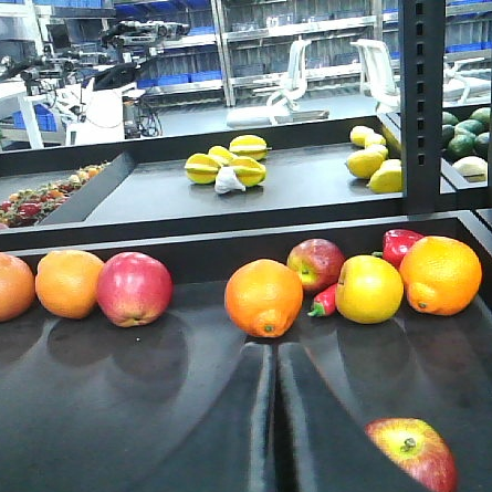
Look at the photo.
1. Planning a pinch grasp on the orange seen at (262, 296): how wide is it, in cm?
About 9.2 centimetres across.
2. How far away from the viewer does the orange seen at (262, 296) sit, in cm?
Roughly 63.8 centimetres.
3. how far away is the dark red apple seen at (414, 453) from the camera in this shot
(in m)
0.373 metres from the camera.
